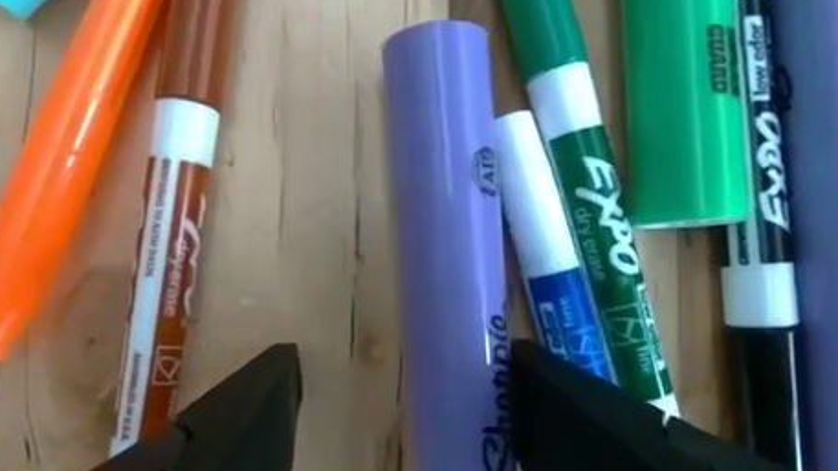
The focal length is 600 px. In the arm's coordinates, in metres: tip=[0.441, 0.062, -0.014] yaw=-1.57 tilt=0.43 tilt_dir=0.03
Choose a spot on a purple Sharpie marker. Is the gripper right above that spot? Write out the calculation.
Purple Sharpie marker: at (450, 281)
Spot straight below the gripper: (407, 364)
Gap right in the image ≈ 0.005 m
Gap up in the image ≈ 0.014 m
Image right, in the arm's axes = (cos(yaw), sin(yaw)) = (cos(-1.57), sin(-1.57)) = (0.001, -1.000)
Image up, in the arm's axes = (-sin(yaw), cos(yaw)) = (1.000, 0.001)
Move = gap right · image right + gap up · image up = 0.005 · (0.001, -1.000) + 0.014 · (1.000, 0.001) = (0.014, -0.005) m
Goal = tip + move = (0.441, 0.062) + (0.014, -0.005) = (0.455, 0.057) m
Length of the move = √(0.014² + (-0.005)²) = 0.015 m
Lined up (within 0.02 m)? 0.015 < 0.02, so yes
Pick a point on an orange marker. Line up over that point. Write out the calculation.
Orange marker: at (55, 171)
Spot straight below the gripper: (407, 364)
Gap right in the image ≈ -0.058 m
Gap up in the image ≈ 0.032 m
Image right, in the arm's axes = (cos(yaw), sin(yaw)) = (cos(-1.57), sin(-1.57)) = (0.001, -1.000)
Image up, in the arm's axes = (-sin(yaw), cos(yaw)) = (1.000, 0.001)
Move = gap right · image right + gap up · image up = -0.058 · (0.001, -1.000) + 0.032 · (1.000, 0.001) = (0.032, 0.058) m
Goal = tip + move = (0.441, 0.062) + (0.032, 0.058) = (0.473, 0.120) m
Length of the move = √(0.032² + 0.058²) = 0.066 m
Lined up before moving (within 0.02 m)? 0.066 ≥ 0.02, so no
